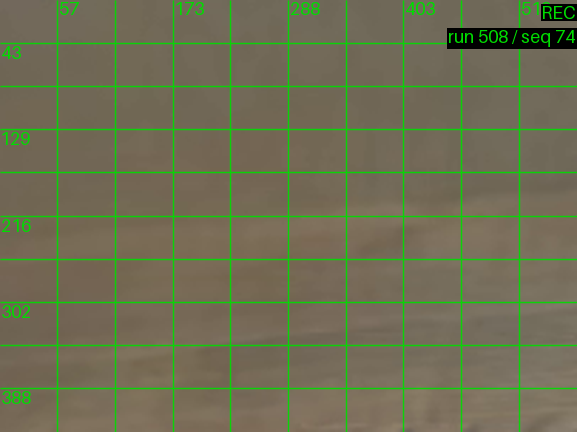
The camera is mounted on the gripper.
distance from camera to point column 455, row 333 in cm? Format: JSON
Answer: {"result_cm": 45.4}
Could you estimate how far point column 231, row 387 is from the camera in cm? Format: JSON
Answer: {"result_cm": 45.1}
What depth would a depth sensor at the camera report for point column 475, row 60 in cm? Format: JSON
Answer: {"result_cm": 56.5}
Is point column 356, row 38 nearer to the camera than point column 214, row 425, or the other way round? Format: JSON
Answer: {"result": "point column 214, row 425"}
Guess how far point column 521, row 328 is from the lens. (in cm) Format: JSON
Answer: {"result_cm": 44.5}
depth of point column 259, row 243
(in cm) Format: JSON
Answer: {"result_cm": 59.6}
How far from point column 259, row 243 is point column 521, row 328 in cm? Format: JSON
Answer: {"result_cm": 20.3}
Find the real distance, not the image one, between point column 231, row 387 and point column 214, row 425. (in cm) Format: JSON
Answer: {"result_cm": 2.8}
